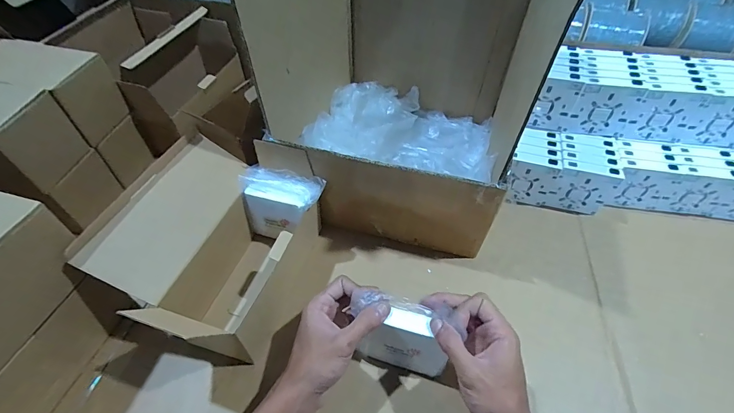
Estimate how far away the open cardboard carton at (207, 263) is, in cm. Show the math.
Edges: (110, 206), (288, 315)
True size ≈ 26.6 cm
Size in pixels = √((288 - 110)² + (315 - 206)²) = 209 px
Focal length ≈ 350 px
Depth = focal length × true size / size in pixels = 350 × 26.6 / 209 = 44.5 cm
